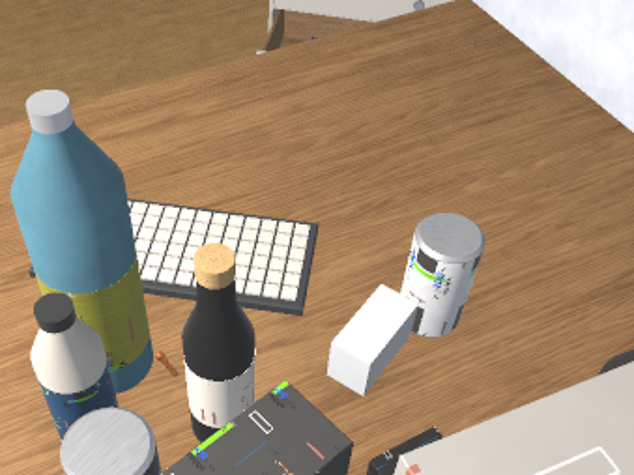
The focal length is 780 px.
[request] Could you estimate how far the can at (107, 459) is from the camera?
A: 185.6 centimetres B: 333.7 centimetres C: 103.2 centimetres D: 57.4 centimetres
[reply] D
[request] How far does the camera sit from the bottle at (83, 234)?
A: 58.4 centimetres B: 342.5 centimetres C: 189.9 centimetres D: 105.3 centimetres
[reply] A
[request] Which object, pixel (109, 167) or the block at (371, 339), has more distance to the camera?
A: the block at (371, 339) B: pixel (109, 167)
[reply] A
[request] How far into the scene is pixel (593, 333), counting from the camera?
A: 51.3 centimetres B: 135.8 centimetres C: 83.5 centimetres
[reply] C
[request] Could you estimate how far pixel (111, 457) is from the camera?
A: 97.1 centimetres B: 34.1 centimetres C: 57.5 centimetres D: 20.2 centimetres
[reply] C
